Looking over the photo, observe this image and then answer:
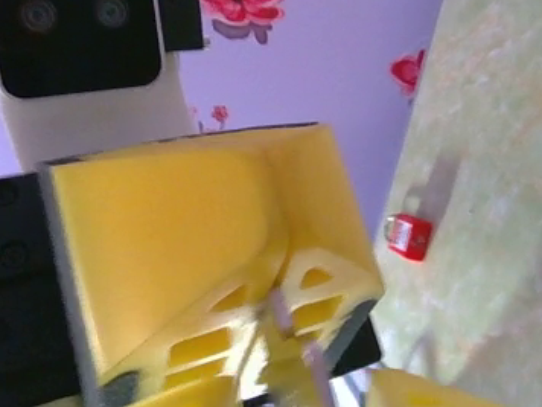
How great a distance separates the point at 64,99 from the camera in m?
0.149

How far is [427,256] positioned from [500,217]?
117 millimetres

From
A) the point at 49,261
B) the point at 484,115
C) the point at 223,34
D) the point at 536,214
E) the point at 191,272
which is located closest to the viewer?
the point at 191,272

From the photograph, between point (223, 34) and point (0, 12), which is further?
point (223, 34)

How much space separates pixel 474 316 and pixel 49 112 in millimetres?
406

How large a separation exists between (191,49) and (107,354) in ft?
0.350

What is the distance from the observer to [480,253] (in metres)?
0.481

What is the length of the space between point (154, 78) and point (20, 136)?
3.6cm

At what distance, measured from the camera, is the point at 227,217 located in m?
0.078

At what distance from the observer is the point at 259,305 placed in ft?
0.295

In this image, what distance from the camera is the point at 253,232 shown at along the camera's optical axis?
0.255ft

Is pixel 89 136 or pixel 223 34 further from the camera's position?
pixel 223 34

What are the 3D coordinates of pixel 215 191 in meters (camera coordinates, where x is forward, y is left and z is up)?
(0.078, 0.007, 0.002)

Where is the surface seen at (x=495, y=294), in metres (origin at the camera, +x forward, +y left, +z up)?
(0.451, -0.171, -0.070)

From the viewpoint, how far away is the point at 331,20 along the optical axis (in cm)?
73.9

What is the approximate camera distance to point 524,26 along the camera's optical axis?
0.484m

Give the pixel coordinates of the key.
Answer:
[294, 386]

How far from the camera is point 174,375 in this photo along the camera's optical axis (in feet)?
0.318
